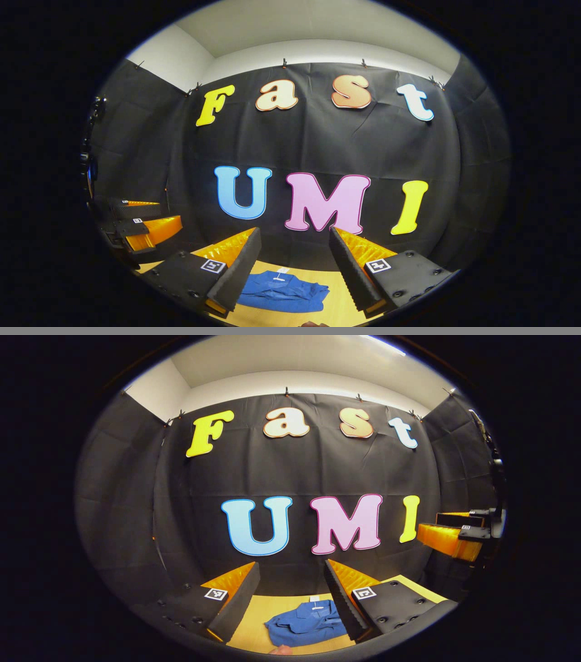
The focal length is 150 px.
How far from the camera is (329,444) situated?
1.974 ft

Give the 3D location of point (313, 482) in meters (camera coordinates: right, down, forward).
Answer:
(0.091, -0.094, 0.620)

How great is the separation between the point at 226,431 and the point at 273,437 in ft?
0.929

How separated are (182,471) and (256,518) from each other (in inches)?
23.17

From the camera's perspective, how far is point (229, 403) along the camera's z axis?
0.633 m

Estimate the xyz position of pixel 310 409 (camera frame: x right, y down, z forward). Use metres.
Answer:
(0.094, -0.534, 0.603)

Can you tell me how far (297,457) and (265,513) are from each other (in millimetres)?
320

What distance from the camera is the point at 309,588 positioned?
65.5 cm

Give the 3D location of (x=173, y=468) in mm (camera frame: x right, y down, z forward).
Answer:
(-778, -245, 687)

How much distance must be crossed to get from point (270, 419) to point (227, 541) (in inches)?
29.29

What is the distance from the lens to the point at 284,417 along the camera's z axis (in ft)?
2.000

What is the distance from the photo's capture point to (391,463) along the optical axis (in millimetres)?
595

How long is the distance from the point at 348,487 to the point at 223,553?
2.429 ft

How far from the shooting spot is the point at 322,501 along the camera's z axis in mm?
621

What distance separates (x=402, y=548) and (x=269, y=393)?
1.253m

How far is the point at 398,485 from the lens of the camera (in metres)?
0.595

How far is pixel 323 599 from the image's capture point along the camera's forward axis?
58.9 cm

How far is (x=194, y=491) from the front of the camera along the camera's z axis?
685mm
